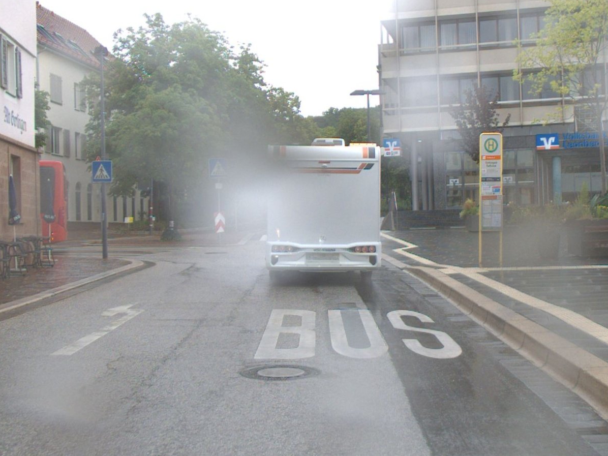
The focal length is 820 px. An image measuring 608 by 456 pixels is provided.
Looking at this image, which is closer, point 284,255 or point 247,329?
point 247,329

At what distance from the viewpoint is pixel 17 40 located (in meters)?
20.9

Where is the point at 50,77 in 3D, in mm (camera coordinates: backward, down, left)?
(-50334, -8672, 15245)

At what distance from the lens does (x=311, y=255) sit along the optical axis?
15549mm

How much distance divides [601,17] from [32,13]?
14.7 m

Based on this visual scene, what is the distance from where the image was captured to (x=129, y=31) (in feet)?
163

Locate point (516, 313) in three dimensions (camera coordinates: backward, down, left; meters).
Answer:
(-10.46, 1.06, -2.74)

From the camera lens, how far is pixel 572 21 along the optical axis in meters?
18.5

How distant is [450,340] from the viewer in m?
9.66

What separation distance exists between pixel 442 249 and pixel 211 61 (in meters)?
29.7

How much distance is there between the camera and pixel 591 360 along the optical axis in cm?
731

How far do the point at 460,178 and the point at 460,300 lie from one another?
34.1 m

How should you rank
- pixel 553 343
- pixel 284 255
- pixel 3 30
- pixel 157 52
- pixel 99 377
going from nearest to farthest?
pixel 99 377, pixel 553 343, pixel 284 255, pixel 3 30, pixel 157 52

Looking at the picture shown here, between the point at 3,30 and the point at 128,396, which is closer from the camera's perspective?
the point at 128,396

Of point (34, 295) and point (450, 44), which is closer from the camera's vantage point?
point (34, 295)

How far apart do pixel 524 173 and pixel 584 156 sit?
11.6 ft

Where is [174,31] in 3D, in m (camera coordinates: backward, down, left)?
(-49.91, -11.34, 7.84)

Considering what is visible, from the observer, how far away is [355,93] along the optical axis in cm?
3406

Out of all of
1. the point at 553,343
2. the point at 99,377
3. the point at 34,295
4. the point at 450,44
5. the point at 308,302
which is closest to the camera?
the point at 99,377

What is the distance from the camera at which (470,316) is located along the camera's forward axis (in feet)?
38.6

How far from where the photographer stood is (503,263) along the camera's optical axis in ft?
64.8

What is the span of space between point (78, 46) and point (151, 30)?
8849 millimetres

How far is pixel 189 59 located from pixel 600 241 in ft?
111
